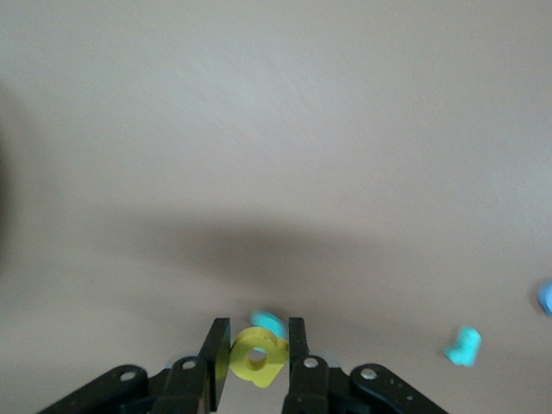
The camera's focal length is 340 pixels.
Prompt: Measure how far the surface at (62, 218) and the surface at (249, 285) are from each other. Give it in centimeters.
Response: 12.4

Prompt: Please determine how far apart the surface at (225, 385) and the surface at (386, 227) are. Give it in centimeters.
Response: 15.3

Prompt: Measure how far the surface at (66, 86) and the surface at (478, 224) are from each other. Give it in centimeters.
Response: 27.4

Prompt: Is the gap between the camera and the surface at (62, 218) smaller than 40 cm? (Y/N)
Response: Y

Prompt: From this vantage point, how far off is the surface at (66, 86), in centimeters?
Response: 19.6

